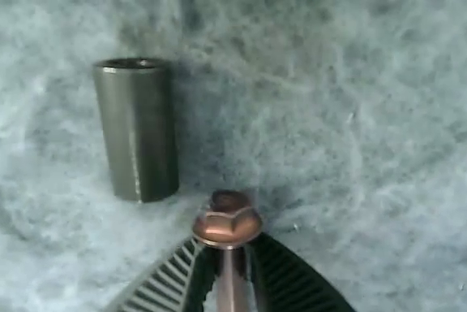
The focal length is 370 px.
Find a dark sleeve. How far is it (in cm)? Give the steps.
Position in the image: (138, 129)
Opposite edges: (131, 57), (141, 202)
Size in the image = √((141 - 131)² + (202 - 57)²) = 145 px
Real size ≈ 3.4 cm
Depth = focal length · real size / size in the image = 370 · 3.4 / 145 = 8.7 cm
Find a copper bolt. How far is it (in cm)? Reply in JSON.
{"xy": [228, 284], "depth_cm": 11.6}
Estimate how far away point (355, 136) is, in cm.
10.0
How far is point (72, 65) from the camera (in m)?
0.09
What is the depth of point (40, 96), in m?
0.10
